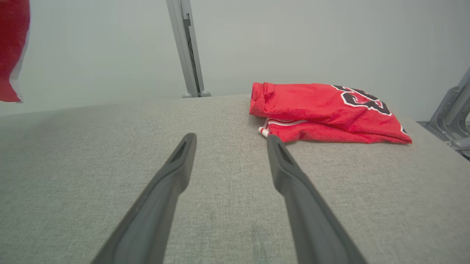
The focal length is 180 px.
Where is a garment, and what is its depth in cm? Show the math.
Position in the image: (315, 111)
Edge pixels: (249, 111), (392, 114)
Size in the image = √((392 - 249)² + (114 - 111)²) = 143 px
True size ≈ 21.0 cm
Depth = focal length × true size / size in the image = 180 × 21.0 / 143 = 26.4 cm
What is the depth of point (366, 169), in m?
0.200
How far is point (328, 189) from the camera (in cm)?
18.4
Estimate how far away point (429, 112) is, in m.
0.721
